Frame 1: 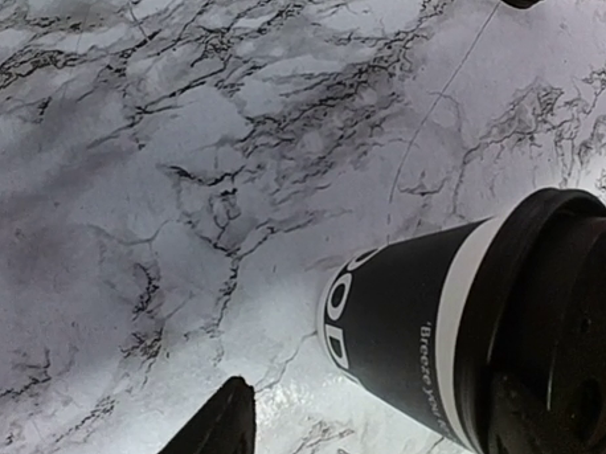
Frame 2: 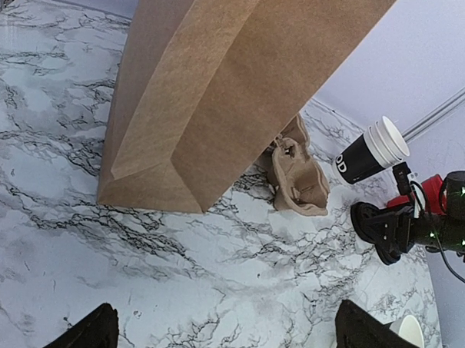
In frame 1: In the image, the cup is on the right.
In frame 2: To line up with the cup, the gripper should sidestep right.
